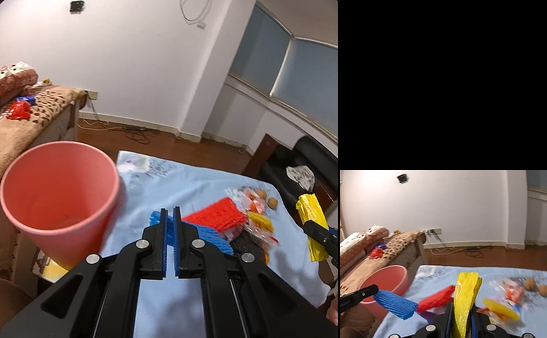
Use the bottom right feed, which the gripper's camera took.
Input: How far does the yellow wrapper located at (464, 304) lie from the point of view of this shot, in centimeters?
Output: ~9.8 centimeters.
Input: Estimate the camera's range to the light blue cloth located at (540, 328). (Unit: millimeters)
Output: ~162 millimeters.
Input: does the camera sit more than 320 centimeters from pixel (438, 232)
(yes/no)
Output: No.
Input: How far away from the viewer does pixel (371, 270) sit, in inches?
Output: ~22.2 inches.
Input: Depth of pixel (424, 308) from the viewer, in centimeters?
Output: ~22.7 centimeters.
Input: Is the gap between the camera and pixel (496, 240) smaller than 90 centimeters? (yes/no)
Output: No.
